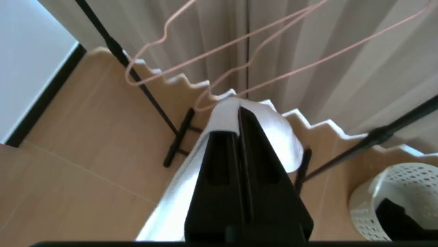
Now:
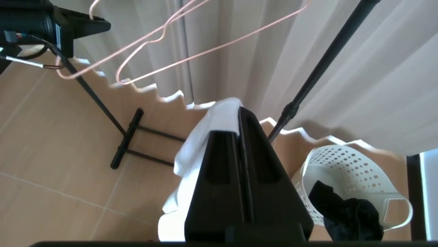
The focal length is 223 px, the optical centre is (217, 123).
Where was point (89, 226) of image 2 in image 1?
[144, 221]
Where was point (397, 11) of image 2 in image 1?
out of view
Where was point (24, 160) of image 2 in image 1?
[90, 153]
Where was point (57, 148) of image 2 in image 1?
[116, 144]
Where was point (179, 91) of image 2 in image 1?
[231, 90]
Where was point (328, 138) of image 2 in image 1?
[402, 147]
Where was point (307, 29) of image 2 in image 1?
[397, 30]
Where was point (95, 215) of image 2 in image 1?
[149, 210]
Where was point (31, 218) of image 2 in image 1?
[95, 207]
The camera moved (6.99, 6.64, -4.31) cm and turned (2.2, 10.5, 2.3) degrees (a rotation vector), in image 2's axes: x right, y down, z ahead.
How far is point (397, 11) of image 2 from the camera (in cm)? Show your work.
Match in image 1: out of view, so can't triangulate
Depth ≈ 64.2 cm
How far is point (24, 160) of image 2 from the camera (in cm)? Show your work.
Match in image 1: (90, 153)
Lens distortion: small
With the camera's turn undone = (90, 153) rotated by (-2.2, -10.5, -2.3) degrees = (29, 173)
Shift in y = 173 - 160 = 13 px
Pixels from centre = 173 - 123 = 50 px
Depth = (focal length · move down - pixels from centre · move ahead) / shift = (223 · 6.64 - 50 · (-4.31)) / 13 = (1480.72 - (-215.5)) / 13 = 1696.22 / 13 = 130.5 cm
